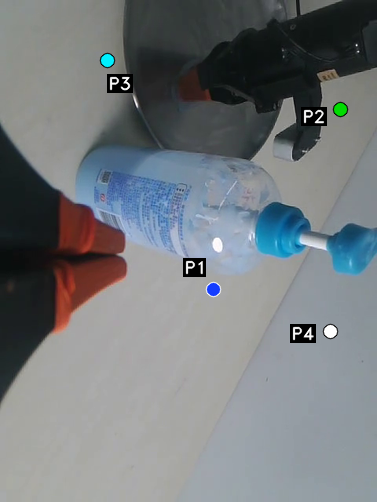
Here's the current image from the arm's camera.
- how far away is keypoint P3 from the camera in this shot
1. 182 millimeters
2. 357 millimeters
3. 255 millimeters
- 2
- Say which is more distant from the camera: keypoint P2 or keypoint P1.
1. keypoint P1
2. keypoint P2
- 2
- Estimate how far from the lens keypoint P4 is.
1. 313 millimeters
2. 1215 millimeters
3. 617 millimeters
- 3
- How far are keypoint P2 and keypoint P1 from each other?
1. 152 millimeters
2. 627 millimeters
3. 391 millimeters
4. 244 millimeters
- 3
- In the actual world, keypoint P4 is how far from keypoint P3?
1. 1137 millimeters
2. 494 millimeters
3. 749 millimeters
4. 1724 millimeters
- 2
